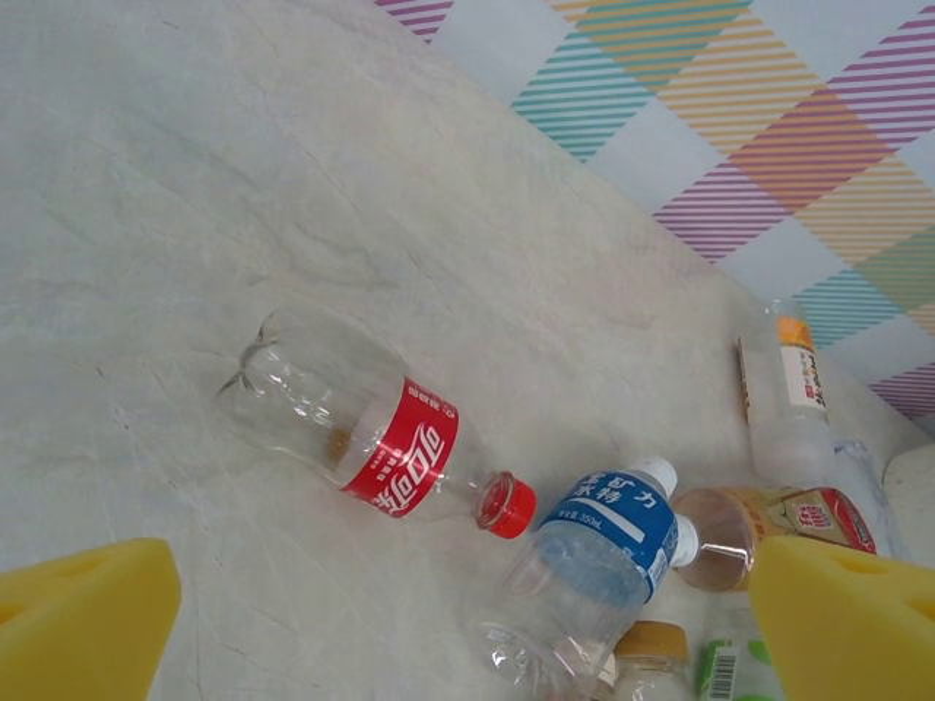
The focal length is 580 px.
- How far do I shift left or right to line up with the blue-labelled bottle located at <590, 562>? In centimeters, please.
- 6.6 cm to the right
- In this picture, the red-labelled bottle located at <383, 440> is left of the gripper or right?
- left
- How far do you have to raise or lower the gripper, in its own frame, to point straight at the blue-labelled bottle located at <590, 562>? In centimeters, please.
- 14.8 cm down
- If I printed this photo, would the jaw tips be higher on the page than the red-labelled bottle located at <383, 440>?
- no
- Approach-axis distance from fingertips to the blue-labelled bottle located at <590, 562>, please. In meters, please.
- 0.143 m
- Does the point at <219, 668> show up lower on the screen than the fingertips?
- yes
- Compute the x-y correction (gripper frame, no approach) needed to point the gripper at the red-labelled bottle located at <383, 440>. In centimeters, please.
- 3.3 cm to the left, then 6.9 cm down
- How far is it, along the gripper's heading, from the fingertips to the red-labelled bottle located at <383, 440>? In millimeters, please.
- 136 mm
